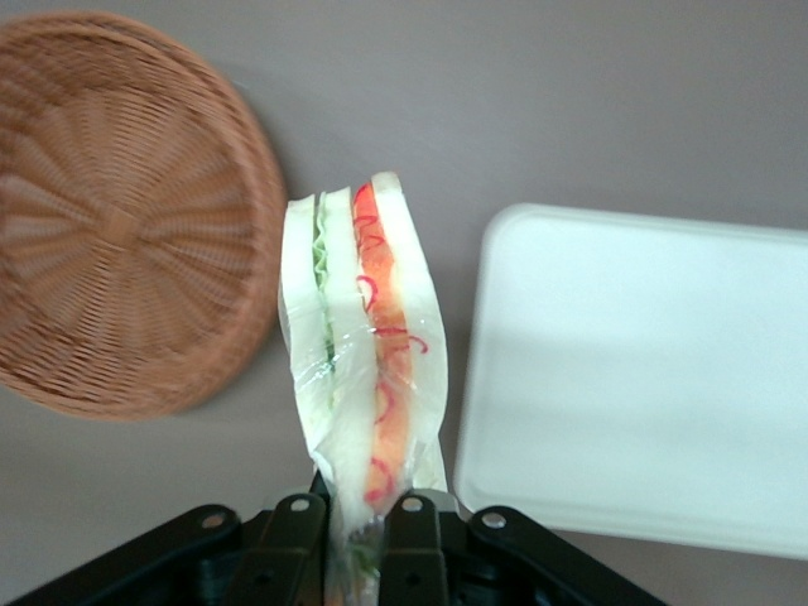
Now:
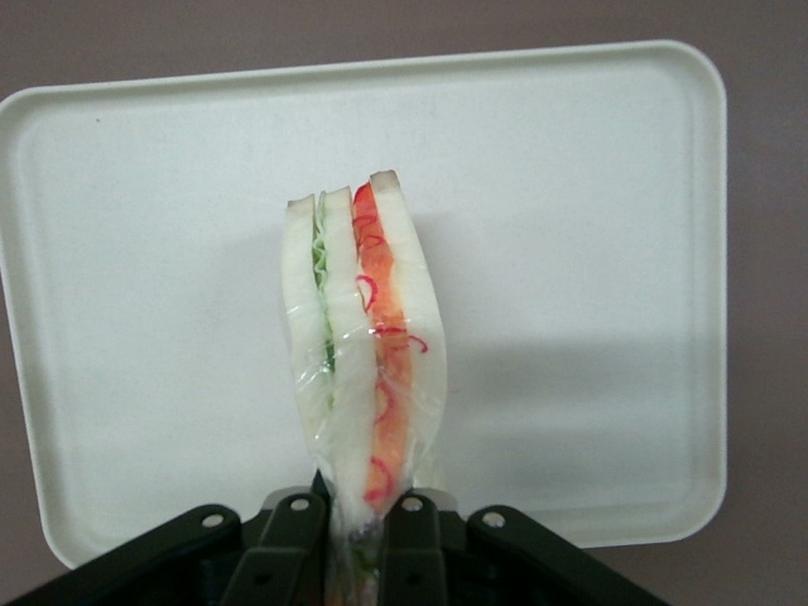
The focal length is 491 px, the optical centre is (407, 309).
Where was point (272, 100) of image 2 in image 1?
[676, 234]
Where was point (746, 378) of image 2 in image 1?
out of view
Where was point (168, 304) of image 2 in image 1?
[570, 352]
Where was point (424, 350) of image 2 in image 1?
moved
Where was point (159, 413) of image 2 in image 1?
[544, 419]
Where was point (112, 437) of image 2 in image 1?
[508, 429]
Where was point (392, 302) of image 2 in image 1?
moved
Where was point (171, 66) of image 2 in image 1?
[613, 199]
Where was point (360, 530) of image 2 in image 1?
moved
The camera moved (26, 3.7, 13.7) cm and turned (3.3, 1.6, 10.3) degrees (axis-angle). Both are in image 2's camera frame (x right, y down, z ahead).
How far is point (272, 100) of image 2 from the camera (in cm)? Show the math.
In image 1: (676, 234)
Lens distortion: small
Corrected for the turn = (676, 234) rotated by (-3.3, -1.6, -10.3) degrees = (641, 219)
Shift in x = 641 - 272 = 369 px
Pixels from centre = 641 - 407 = 234 px
Depth = (focal length * move right - pixels from centre * move ahead) / shift = (491 * 26 - 234 * 13.7) / 369 = (12766 - 3205.8) / 369 = 9560.2 / 369 = 25.9 cm
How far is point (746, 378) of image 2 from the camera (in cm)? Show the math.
In image 1: out of view, so can't triangulate
Depth ~ 27.2 cm
